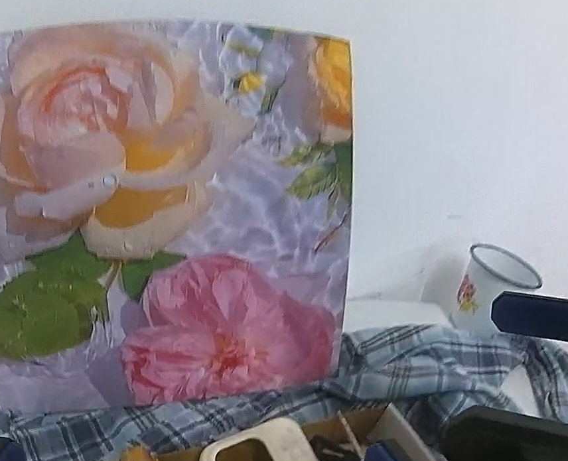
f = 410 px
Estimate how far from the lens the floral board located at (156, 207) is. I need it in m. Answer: Around 0.273 m
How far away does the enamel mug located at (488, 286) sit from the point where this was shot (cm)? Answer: Around 44.1 cm
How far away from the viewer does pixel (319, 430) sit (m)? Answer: Around 0.261 m
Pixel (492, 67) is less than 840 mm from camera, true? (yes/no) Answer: Yes
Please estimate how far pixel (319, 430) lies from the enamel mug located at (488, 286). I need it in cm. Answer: Around 29.5 cm
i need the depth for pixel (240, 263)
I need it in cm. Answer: Around 30.2 cm
